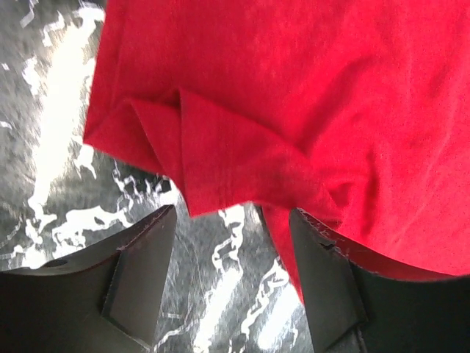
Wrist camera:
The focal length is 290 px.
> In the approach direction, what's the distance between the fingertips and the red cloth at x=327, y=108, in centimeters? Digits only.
5.2
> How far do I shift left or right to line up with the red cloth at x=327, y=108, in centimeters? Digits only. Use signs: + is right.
5.2
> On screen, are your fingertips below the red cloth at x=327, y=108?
yes
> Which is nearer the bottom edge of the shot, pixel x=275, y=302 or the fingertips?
pixel x=275, y=302
